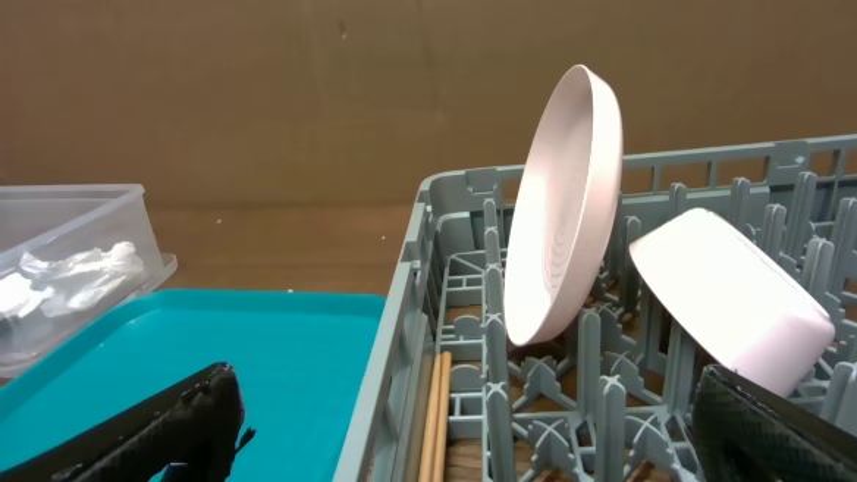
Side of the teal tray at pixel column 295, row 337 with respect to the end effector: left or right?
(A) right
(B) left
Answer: (B) left
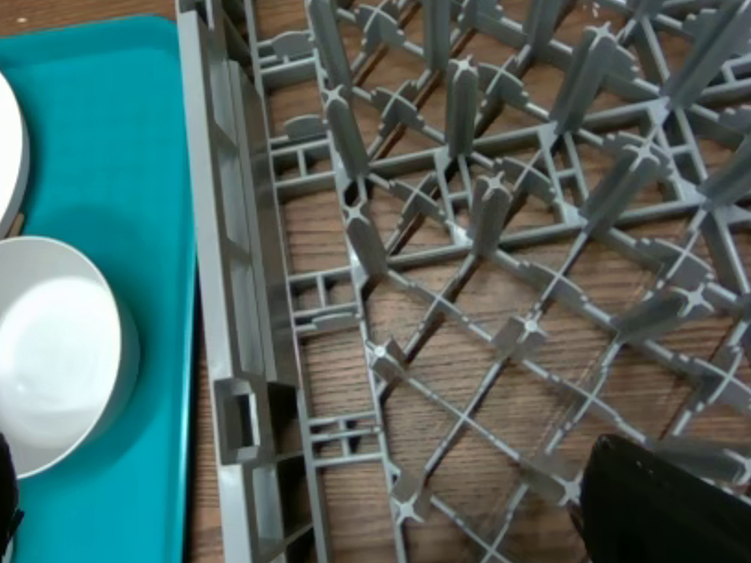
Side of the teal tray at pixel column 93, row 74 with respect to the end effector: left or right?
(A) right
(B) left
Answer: (B) left
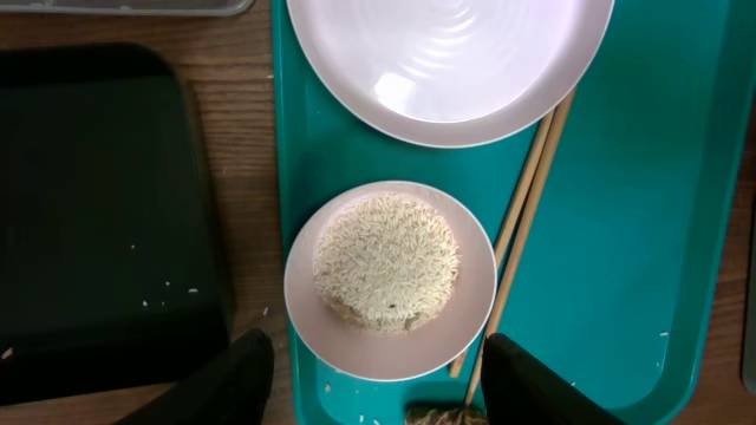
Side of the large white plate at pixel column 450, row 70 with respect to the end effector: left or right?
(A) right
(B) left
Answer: (A) right
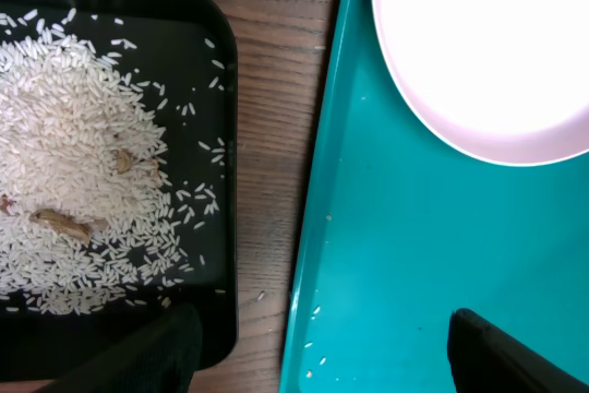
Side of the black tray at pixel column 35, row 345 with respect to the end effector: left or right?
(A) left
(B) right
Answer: (A) left
